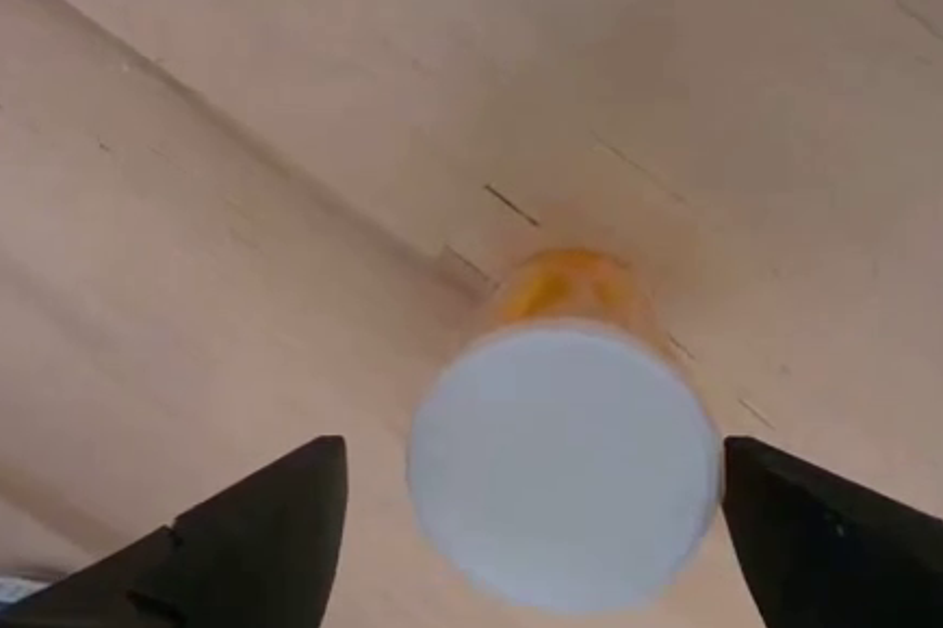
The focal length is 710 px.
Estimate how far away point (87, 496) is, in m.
0.20
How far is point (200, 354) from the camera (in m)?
0.18
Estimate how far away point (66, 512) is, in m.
0.20
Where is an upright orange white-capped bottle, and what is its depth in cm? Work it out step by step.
Pixel: (562, 458)
Edges: (456, 357), (708, 530)
Apparent span = √((708 - 456)² + (530 - 357)²) = 306 px
Actual span ≈ 4.2 cm
Distance = focal length × actual span / apparent span = 710 × 4.2 / 306 = 9.7 cm
